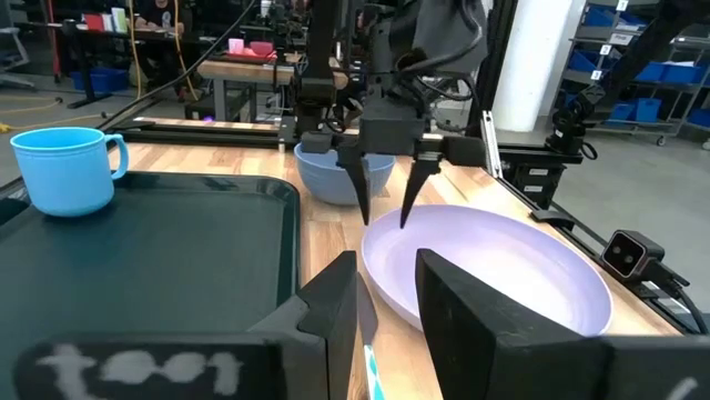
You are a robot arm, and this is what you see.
### If someone wants the gripper to touch the light blue cup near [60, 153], which way, right or left, should they move it in the camera's view?
A. right B. left
B. left

### Does the light blue cup lie within pixel columns width / 2 to width?
A. yes B. no
B. no

